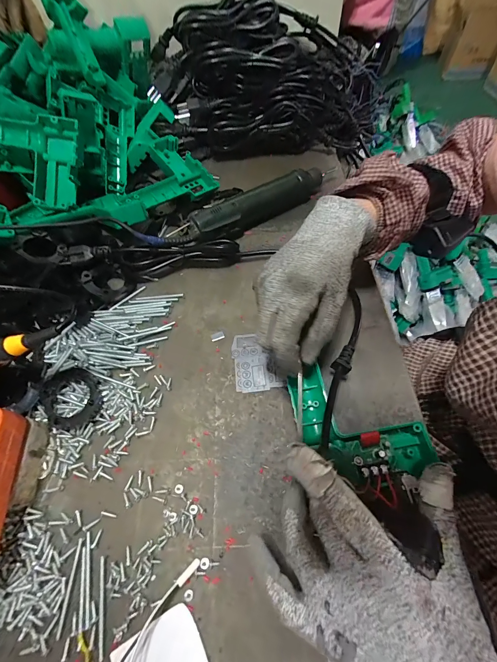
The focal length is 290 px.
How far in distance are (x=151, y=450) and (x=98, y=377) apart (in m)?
0.097

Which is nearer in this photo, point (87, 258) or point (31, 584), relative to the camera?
point (31, 584)

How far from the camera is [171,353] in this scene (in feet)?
1.096

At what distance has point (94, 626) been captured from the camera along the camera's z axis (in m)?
0.218

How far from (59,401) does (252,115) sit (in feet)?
1.648

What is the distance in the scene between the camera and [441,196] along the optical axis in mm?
307

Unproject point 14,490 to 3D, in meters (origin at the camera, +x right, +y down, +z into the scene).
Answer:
(-0.196, 0.134, 0.246)

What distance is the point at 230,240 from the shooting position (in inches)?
15.68

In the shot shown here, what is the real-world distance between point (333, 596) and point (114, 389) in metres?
0.253

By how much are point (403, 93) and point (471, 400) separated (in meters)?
1.890

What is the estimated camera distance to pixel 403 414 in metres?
0.280

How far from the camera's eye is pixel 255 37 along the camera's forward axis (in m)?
0.463

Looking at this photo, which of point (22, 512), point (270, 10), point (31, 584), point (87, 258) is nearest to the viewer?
point (31, 584)

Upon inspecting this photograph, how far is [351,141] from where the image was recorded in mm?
535

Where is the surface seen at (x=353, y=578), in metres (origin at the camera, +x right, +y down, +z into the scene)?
(0.058, 0.137, 0.162)

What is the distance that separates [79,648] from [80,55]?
0.641m

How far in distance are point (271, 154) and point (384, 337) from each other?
389mm

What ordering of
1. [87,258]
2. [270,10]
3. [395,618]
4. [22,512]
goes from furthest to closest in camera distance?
1. [270,10]
2. [87,258]
3. [22,512]
4. [395,618]

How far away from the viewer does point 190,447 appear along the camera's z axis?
282mm

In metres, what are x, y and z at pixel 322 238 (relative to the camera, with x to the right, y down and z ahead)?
(0.063, -0.079, 0.251)

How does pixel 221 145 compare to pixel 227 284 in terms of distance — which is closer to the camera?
pixel 227 284

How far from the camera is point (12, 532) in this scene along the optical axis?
0.811 ft

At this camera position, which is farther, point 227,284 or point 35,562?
point 227,284
